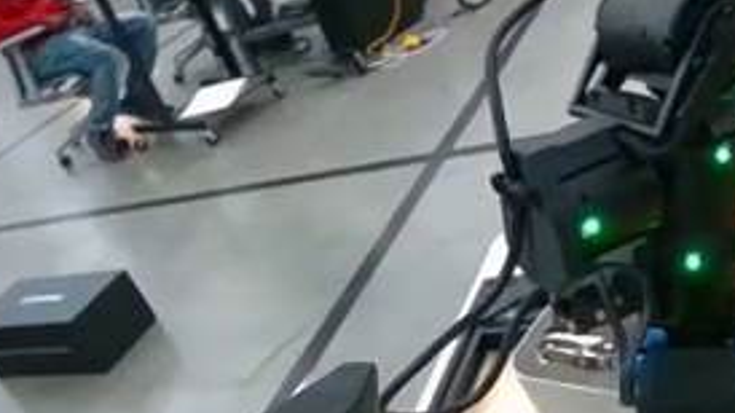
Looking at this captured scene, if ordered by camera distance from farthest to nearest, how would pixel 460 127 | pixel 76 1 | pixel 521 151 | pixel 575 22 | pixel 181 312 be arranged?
pixel 76 1, pixel 575 22, pixel 460 127, pixel 181 312, pixel 521 151

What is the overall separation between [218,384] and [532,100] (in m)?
1.570

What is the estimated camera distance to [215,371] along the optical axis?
2500mm

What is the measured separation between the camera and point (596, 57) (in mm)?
437

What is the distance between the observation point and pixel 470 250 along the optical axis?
8.240 feet

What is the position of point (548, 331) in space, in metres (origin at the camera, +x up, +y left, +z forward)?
(-0.089, -0.130, 0.606)

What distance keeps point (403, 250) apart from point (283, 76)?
7.210ft

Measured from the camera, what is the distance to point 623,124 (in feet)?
1.327

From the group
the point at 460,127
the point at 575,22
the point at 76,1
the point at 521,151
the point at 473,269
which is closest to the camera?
the point at 521,151

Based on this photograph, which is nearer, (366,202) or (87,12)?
(366,202)

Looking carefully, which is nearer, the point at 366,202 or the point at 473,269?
the point at 473,269

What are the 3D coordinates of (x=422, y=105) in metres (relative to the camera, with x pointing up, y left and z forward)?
(0.414, -0.240, 3.627)

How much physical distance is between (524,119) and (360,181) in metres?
0.636

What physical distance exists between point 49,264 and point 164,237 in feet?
1.739

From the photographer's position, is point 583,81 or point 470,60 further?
point 470,60

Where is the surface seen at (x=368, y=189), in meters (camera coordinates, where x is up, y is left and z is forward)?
(0.060, -0.016, 3.131)

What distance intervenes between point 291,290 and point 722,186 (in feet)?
7.689

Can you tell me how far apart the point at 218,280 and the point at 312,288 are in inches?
17.18

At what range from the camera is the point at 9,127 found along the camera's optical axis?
18.124ft

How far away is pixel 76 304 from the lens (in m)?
2.742

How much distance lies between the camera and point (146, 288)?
311.8 cm

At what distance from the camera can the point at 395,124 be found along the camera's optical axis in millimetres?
3554

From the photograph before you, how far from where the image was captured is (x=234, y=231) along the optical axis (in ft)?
10.629
